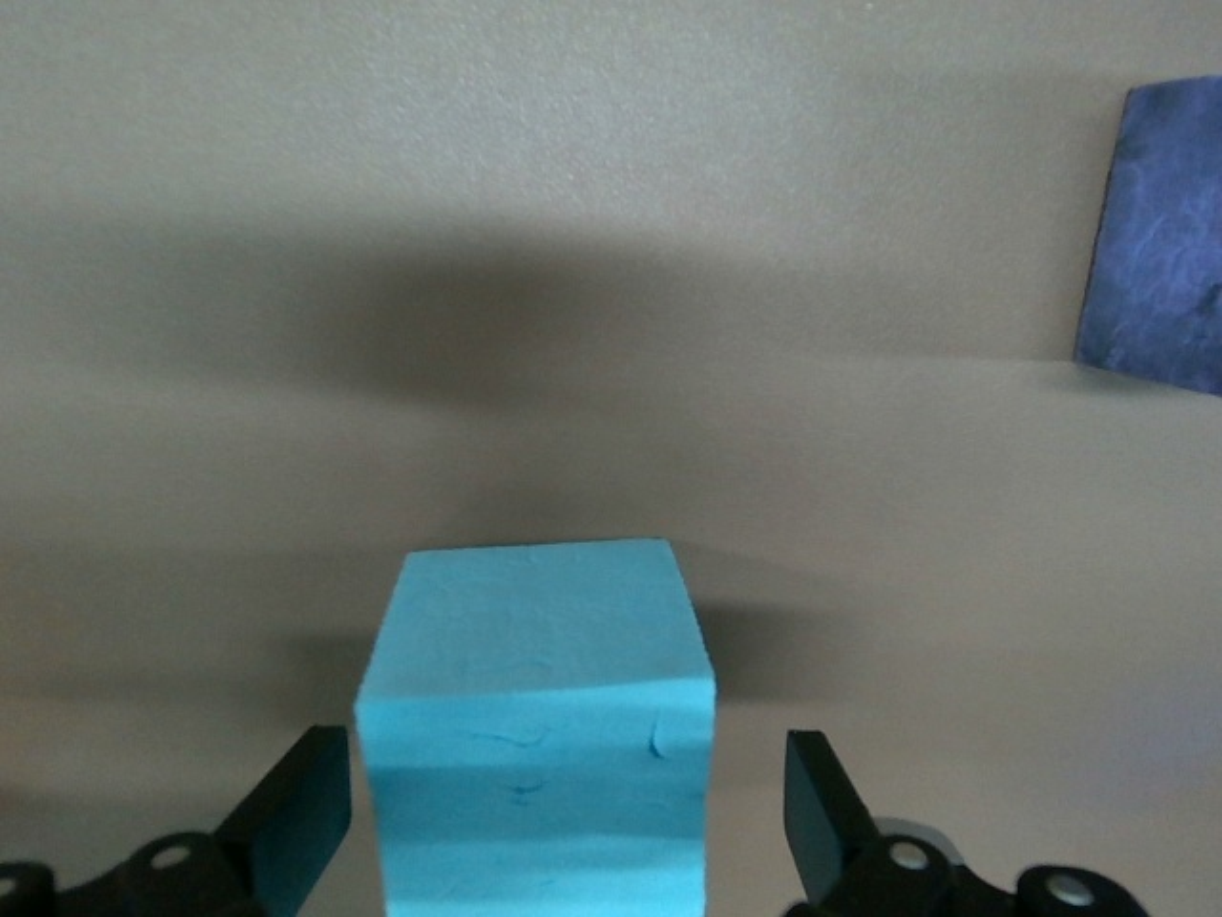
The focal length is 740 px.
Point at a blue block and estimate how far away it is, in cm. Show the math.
Location: (537, 698)
Edge pixels: (359, 728), (711, 728)
Apparent size = 711 − 359 = 352 px
True size ≈ 6.0 cm
Depth = focal length × true size ÷ apparent size = 740 × 6.0 ÷ 352 = 12.6 cm
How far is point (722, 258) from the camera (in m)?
0.161
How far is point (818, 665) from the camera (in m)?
0.200
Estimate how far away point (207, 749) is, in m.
0.188
